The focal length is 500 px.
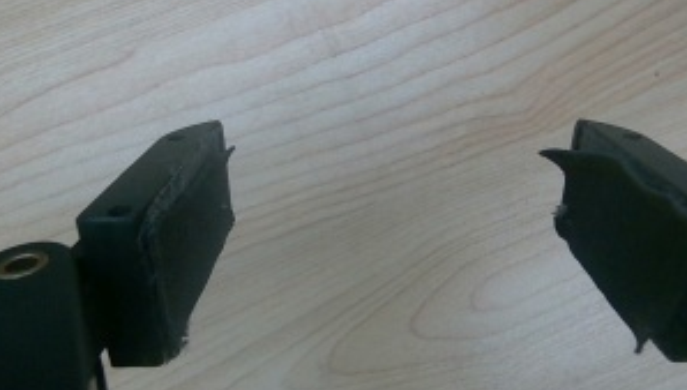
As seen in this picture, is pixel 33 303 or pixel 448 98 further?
pixel 448 98

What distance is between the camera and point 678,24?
0.589 feet

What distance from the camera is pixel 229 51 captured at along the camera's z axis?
0.18 m

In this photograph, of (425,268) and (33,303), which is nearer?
(33,303)

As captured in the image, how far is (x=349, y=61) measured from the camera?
0.18 m

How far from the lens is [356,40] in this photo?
0.601 feet

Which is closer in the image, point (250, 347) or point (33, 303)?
point (33, 303)

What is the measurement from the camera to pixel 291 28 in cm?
18.5

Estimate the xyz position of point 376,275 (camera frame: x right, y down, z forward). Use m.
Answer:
(0.012, 0.027, 0.171)

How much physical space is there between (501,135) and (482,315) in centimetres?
6.3

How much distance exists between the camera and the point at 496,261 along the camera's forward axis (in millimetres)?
170

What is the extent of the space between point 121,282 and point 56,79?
14.2 cm

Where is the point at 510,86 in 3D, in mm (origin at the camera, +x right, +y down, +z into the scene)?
(61, -40, 179)

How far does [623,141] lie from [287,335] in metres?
0.12

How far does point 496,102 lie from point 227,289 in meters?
0.12

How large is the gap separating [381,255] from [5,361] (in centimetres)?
12.5

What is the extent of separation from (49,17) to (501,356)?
20.4cm

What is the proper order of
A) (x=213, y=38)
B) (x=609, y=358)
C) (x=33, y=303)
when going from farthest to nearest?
(x=213, y=38), (x=609, y=358), (x=33, y=303)

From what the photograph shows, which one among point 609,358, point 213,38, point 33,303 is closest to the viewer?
point 33,303

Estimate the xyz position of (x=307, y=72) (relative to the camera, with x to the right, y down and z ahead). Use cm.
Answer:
(-1.3, -4.5, 18.2)

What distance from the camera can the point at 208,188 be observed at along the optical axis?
9.9 cm

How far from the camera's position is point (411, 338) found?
0.552ft

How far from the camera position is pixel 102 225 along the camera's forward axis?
0.238 ft
